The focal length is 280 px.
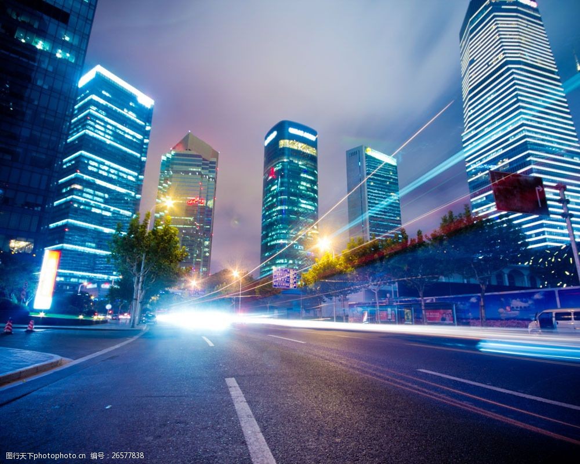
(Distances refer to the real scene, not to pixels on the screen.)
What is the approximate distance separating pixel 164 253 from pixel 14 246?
46.1m

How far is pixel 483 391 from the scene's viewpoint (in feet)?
16.1

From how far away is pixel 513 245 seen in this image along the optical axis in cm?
3172

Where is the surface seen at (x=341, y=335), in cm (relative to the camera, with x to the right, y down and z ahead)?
(315, 629, 1717)

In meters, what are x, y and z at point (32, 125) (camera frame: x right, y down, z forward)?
(-57.78, -23.91, 63.53)

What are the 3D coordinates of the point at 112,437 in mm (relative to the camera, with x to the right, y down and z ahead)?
(-1869, 2161, 2973)

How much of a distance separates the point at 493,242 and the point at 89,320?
43.7 meters

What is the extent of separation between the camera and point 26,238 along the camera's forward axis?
57.1 metres

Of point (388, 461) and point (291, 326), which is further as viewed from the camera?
point (291, 326)

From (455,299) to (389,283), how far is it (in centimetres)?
865

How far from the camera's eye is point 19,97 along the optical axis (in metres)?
63.1

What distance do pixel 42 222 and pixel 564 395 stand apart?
259 feet

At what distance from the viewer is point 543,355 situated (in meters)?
9.47

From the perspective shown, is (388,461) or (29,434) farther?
(29,434)

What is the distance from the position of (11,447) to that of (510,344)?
17442 mm

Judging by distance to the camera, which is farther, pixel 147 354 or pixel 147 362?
pixel 147 354

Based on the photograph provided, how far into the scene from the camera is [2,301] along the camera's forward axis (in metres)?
24.8

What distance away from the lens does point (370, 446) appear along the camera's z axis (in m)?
2.81

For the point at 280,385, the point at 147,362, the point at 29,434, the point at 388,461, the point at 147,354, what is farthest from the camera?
the point at 147,354

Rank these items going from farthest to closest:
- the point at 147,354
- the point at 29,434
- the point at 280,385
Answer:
the point at 147,354, the point at 280,385, the point at 29,434

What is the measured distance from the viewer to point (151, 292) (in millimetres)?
44219

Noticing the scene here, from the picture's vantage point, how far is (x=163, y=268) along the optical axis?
32844mm

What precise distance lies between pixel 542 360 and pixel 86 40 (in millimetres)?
110055
